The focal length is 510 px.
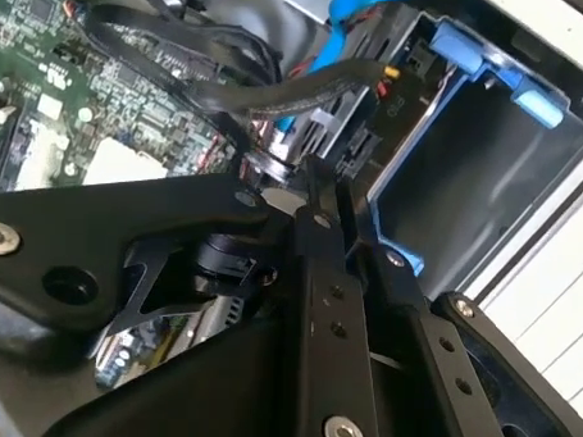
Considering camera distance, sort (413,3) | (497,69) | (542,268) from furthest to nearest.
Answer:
(542,268)
(497,69)
(413,3)

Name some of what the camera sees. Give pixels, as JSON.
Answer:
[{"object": "black wire", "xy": [287, 98]}]

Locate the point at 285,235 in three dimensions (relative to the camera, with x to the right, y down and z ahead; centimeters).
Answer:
(-0.1, 0.4, 11.7)

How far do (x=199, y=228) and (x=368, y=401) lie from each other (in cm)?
4.6

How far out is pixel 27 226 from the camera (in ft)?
0.252

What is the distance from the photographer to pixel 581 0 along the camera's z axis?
0.442ft

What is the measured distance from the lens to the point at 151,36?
0.976ft

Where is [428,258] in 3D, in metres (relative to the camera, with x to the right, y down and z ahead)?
(0.061, 0.017, 0.222)

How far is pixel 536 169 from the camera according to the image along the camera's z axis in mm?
180

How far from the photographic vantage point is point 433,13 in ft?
0.508

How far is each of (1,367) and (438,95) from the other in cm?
15.4

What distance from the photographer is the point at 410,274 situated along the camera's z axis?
12.2 centimetres

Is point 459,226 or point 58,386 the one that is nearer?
point 58,386

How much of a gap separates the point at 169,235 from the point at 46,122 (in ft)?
0.911

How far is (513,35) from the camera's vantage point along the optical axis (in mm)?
155

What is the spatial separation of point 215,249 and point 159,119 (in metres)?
0.234

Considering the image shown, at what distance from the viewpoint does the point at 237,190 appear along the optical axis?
0.381 ft

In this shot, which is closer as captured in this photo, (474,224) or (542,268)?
(474,224)
